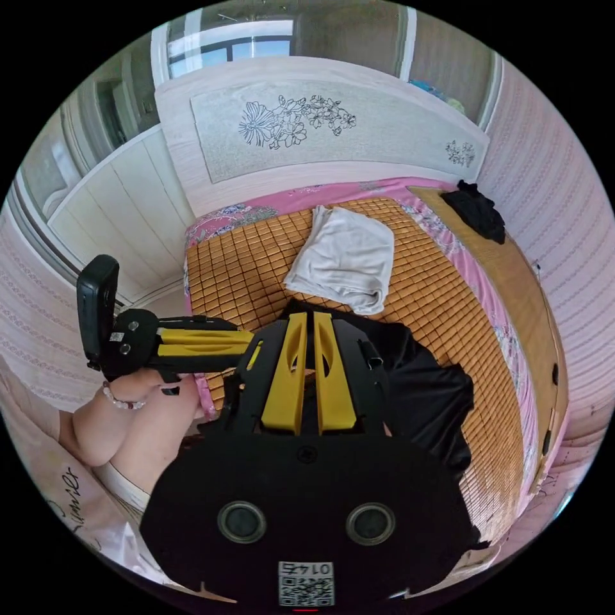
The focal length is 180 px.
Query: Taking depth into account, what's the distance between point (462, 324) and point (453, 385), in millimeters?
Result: 201 mm.
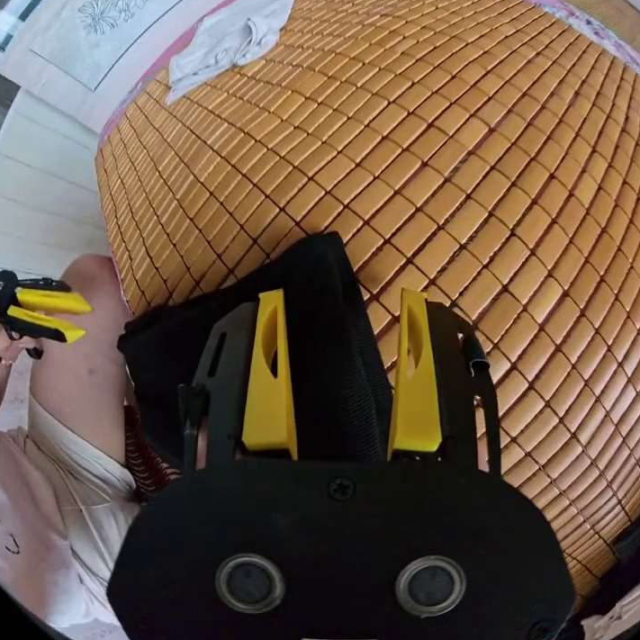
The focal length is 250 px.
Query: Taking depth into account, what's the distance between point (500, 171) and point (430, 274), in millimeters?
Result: 122 mm.
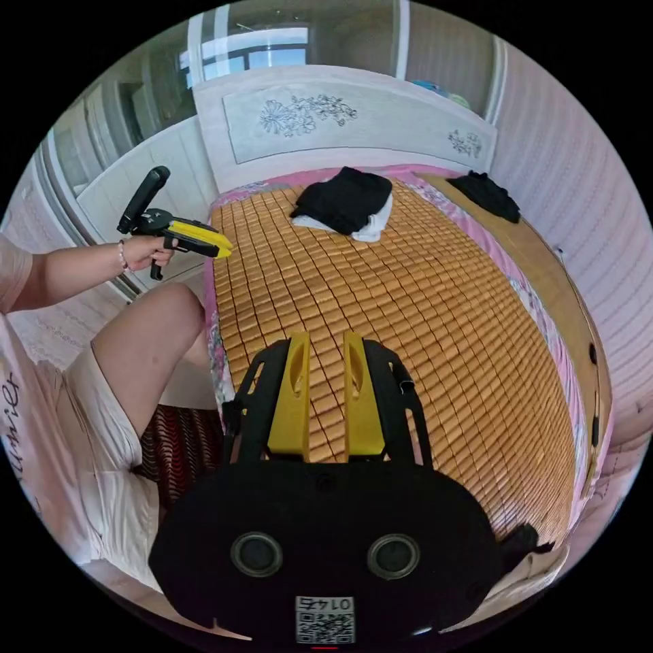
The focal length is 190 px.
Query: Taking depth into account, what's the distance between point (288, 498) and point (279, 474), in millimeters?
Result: 8 mm.
